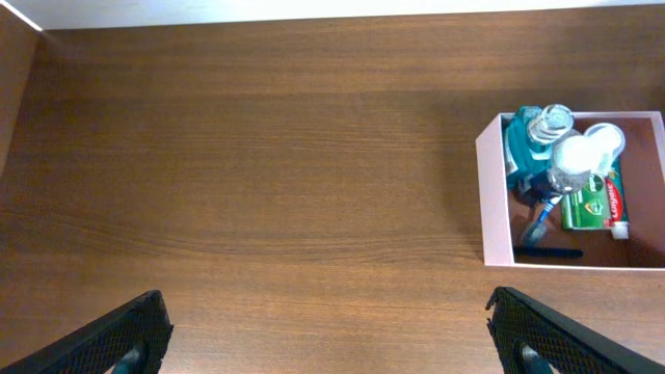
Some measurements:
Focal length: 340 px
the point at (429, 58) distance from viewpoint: 559 mm
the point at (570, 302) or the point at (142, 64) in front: the point at (570, 302)
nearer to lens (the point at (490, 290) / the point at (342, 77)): the point at (490, 290)
